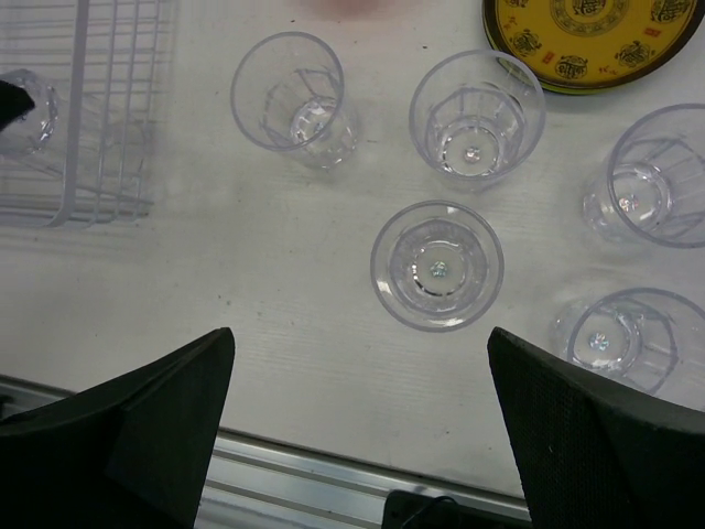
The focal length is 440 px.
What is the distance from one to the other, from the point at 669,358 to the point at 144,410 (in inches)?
14.40

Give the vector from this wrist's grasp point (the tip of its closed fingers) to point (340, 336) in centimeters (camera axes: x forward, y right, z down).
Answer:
(22.8, -1.6, 3.9)

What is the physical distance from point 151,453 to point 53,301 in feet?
1.441

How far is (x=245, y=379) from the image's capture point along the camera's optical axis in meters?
0.395

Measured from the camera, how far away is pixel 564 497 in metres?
0.093

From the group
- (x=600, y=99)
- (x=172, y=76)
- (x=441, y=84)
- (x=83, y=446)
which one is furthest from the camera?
(x=172, y=76)

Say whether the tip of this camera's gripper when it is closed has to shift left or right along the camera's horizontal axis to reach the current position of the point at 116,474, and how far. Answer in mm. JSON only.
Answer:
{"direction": "left", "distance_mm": 44}

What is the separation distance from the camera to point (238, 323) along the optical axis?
39.7 cm

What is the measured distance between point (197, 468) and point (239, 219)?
305 mm

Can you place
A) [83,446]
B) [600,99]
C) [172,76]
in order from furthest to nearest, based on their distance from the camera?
[172,76] → [600,99] → [83,446]

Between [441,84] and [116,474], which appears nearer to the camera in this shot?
[116,474]

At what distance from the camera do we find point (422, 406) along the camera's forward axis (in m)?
0.362

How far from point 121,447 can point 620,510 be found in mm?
91

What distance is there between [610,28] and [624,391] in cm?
33.5

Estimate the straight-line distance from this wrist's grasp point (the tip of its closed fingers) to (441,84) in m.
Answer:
0.222

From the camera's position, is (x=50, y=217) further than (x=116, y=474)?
Yes

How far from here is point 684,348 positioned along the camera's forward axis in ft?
1.056

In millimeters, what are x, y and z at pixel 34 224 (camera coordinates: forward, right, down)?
(437, -333, -48)

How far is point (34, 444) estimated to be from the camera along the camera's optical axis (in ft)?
0.199

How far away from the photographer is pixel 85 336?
0.430 m

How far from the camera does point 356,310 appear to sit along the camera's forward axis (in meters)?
0.374

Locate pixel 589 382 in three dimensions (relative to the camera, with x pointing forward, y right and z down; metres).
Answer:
(0.095, 0.051, 0.025)

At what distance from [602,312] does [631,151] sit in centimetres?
12.5

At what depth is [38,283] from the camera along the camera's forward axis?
0.443m

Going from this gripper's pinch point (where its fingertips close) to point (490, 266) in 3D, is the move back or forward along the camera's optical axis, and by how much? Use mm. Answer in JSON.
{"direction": "forward", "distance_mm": 200}

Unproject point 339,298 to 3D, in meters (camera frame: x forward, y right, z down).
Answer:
(0.378, -0.019, 0.023)

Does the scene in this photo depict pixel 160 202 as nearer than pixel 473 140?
No
